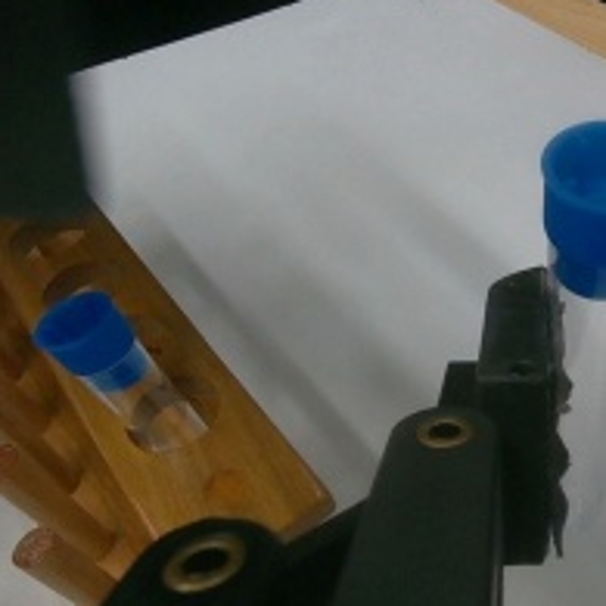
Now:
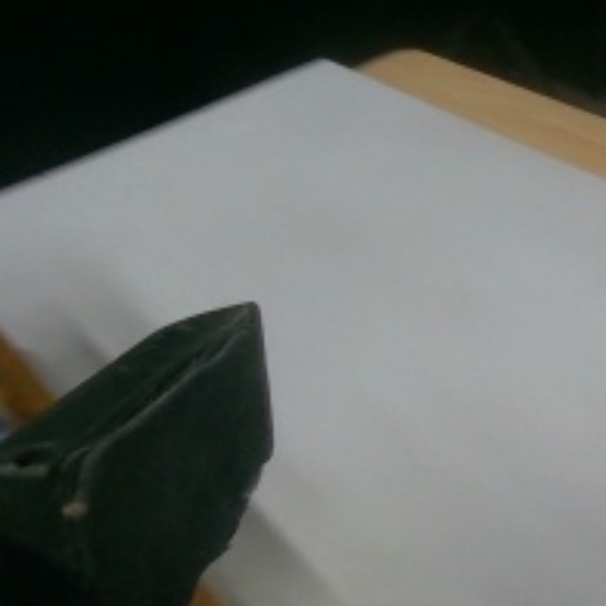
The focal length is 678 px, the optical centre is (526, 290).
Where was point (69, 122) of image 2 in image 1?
[135, 7]
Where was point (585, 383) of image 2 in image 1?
out of view
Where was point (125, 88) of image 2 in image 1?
out of view
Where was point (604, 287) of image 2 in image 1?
out of view
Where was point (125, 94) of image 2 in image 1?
out of view
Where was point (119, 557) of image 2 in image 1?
on the gripper
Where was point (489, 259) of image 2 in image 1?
out of view
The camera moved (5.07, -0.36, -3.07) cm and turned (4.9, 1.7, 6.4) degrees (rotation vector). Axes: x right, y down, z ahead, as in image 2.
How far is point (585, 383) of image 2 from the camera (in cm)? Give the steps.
Same point in image 1: out of view, so can't triangulate
Estimated depth ~ 32.8 cm
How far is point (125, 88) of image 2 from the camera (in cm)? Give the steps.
Same point in image 1: out of view, so can't triangulate
Estimated depth ~ 92.8 cm
